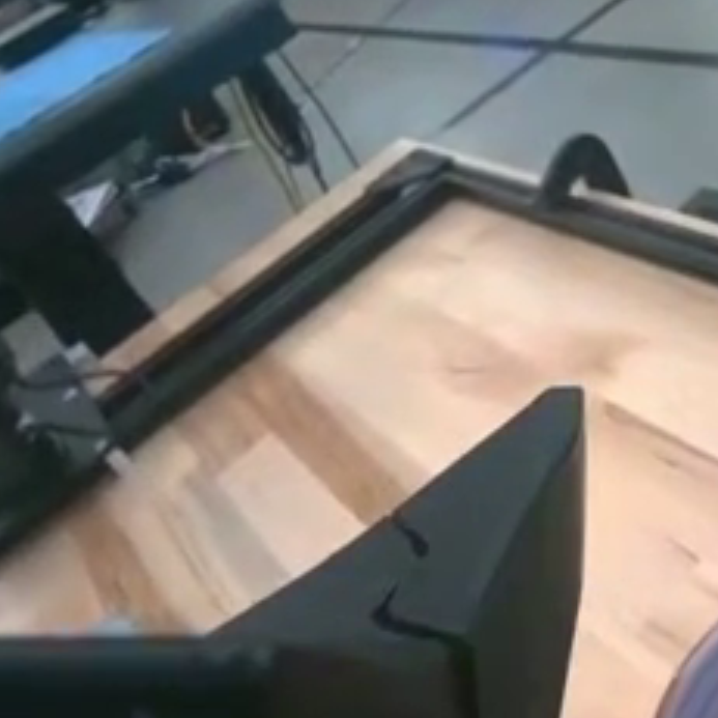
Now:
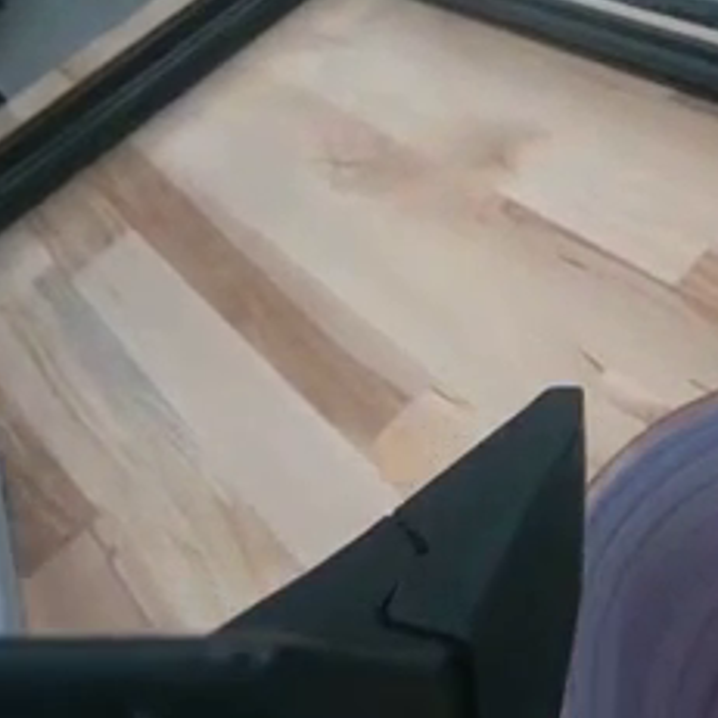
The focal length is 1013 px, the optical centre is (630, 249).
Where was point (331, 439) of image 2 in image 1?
hidden
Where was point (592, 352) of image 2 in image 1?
[687, 544]
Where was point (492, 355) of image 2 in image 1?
[597, 548]
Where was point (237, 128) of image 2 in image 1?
[365, 339]
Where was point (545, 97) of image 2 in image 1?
[640, 308]
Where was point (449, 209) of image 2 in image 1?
hidden
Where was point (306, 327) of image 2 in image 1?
hidden
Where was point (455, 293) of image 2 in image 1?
hidden
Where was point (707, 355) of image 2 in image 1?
out of view
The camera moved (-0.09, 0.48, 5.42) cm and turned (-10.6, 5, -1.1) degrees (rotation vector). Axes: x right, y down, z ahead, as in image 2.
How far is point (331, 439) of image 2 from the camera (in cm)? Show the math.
Match in image 1: hidden, so can't triangulate
Depth: about 41.6 cm
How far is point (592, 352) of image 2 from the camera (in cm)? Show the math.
Match in image 1: (687, 544)
Lens distortion: small
With the camera's turn undone = (687, 544) rotated by (10.6, -5, 1.1) degrees = (594, 349)
Parallax in y = 349 - 352 = -3 px, too small to triangulate
Depth: about 40.3 cm
